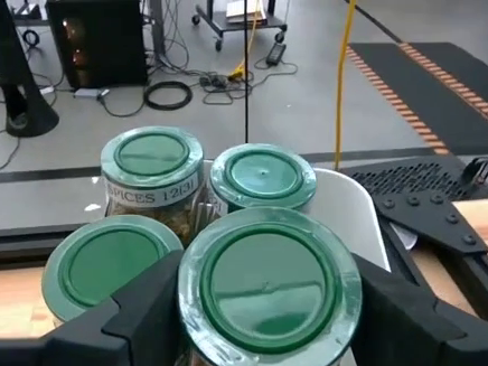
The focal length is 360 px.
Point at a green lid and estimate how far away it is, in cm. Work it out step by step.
Location: (268, 284)
Edge pixels: (178, 293), (360, 309)
Apparent span = √((360 − 178)² + (309 − 293)²) = 183 px
Actual span ≈ 4.2 cm
Distance = focal length × actual span ÷ apparent span = 360 × 4.2 ÷ 183 = 8.3 cm
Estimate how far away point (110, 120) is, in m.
1.94
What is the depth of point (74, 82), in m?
2.12
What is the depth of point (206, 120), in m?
1.98
